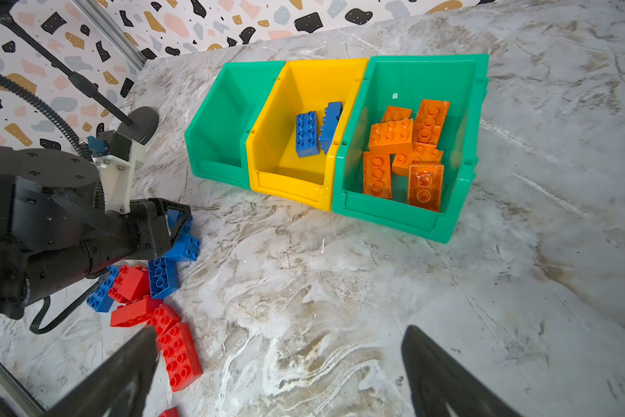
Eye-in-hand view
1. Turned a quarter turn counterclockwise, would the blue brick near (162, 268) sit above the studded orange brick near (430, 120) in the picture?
No
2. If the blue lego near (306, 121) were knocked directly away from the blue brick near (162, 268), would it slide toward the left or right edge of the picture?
Right
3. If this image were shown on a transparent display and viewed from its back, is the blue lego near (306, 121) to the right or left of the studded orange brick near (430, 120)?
Right
